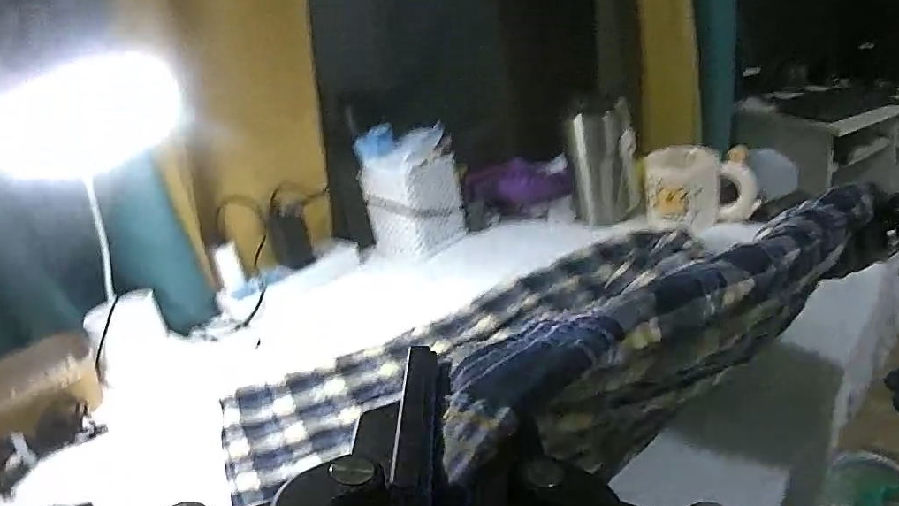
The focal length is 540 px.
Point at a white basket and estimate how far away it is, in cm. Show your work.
Location: (413, 205)
Edge pixels: (368, 216), (462, 201)
Span in pixels = √((462 - 368)² + (216 - 201)²) = 95 px
Real span ≈ 12.5 cm
Distance from the camera = focal length × real span / span in pixels = 540 × 12.5 / 95 = 71.1 cm
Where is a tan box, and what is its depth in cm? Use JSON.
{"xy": [5, 397], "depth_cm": 37.5}
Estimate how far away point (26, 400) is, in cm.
38.4
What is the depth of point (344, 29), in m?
0.73
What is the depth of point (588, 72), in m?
0.99
